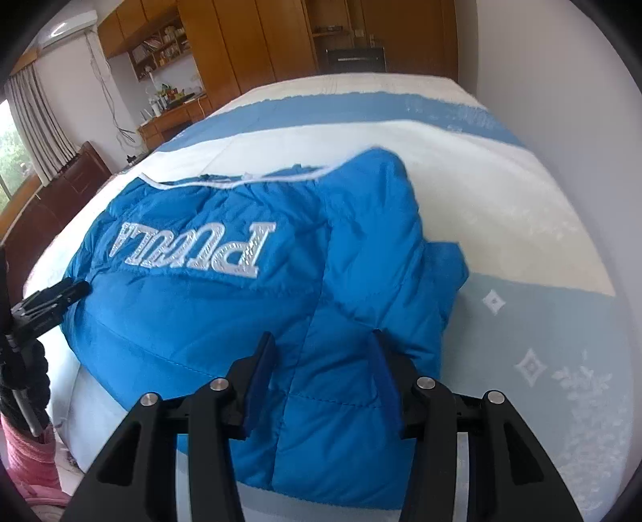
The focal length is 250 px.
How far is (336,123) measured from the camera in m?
0.425

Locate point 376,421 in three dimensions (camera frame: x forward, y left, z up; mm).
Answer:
(100, -26, -70)

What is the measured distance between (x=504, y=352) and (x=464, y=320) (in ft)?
0.146

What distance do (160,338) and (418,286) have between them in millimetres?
162

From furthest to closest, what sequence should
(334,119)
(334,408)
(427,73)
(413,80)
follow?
(427,73)
(413,80)
(334,119)
(334,408)

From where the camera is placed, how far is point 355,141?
0.358 meters

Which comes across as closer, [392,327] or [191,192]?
[392,327]

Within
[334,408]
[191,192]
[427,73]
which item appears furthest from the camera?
[427,73]

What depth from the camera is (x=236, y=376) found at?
8.2 cm

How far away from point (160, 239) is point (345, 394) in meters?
0.227

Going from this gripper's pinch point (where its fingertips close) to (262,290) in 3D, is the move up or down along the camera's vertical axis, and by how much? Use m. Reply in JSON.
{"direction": "up", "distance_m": 0.026}

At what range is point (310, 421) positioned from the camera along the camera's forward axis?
103 millimetres

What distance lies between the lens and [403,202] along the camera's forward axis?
6.45 inches

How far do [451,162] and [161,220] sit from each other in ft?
1.273

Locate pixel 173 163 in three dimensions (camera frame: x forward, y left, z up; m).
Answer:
(0.474, 0.353, 0.265)

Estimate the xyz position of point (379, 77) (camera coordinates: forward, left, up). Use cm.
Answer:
(75.1, -23.4, 79.7)

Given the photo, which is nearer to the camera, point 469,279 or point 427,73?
point 469,279

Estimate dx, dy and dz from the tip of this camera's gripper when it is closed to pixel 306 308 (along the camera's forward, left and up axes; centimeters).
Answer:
(1.0, 0.9, 1.7)

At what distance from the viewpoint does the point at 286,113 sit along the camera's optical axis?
1.730ft

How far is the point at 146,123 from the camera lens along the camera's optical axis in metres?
1.931

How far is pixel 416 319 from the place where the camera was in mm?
122

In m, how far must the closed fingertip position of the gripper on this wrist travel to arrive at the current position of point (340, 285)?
0.036

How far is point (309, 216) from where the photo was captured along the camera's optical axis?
0.188 meters

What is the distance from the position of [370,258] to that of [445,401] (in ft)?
0.331

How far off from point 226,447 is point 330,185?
0.666 feet

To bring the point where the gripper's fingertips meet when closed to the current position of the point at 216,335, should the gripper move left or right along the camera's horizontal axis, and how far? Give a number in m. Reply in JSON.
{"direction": "left", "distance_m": 0.061}
